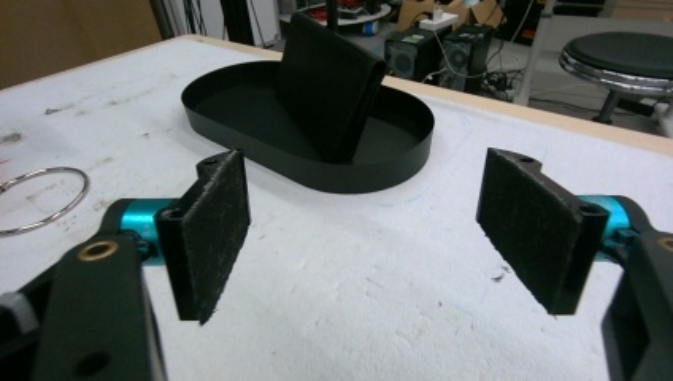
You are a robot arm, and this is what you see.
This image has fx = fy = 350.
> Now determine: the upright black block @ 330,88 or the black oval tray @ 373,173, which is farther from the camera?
The upright black block.
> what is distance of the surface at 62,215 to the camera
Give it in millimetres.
About 281 millimetres.
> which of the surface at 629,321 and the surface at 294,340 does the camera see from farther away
The surface at 294,340.
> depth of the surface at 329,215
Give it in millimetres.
About 268 millimetres.
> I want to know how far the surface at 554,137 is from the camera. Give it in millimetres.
About 339 millimetres.
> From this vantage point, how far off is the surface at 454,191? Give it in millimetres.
About 282 millimetres.
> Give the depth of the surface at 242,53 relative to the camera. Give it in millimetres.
About 591 millimetres.
